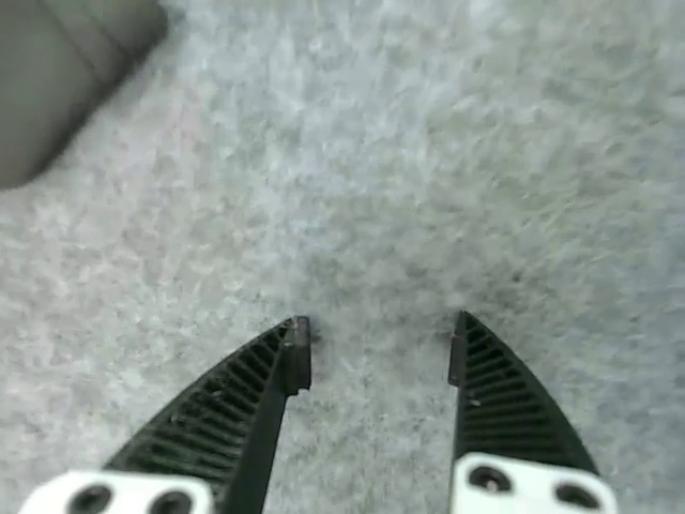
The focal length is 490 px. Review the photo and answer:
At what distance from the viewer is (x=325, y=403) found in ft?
0.428

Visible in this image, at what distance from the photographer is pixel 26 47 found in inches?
3.76

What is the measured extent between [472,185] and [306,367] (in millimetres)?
57

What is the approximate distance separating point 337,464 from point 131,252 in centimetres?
8.0

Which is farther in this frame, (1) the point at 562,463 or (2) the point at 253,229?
(2) the point at 253,229

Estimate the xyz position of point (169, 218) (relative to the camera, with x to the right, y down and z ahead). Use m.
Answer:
(-0.038, -0.008, 0.115)

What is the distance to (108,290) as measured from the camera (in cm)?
12.0

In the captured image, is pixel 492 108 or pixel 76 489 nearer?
pixel 76 489

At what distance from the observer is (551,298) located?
12.1 centimetres

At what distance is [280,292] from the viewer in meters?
0.121

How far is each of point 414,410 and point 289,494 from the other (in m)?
0.044

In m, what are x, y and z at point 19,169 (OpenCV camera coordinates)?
(-0.069, -0.018, 0.108)

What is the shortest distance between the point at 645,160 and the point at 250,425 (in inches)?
4.08

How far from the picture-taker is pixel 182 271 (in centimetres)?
11.9

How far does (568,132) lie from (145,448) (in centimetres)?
10.7

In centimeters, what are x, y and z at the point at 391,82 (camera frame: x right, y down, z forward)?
(1.3, -3.7, 10.6)

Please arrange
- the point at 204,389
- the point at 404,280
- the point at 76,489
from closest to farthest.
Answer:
the point at 76,489 → the point at 204,389 → the point at 404,280

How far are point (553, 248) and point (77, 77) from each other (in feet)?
0.369

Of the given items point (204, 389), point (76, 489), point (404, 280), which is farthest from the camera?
point (404, 280)

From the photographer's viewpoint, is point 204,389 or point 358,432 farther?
point 358,432

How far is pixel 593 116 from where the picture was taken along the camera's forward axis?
0.356 ft

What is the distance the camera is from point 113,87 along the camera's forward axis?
0.349ft

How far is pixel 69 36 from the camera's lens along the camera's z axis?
0.095 meters
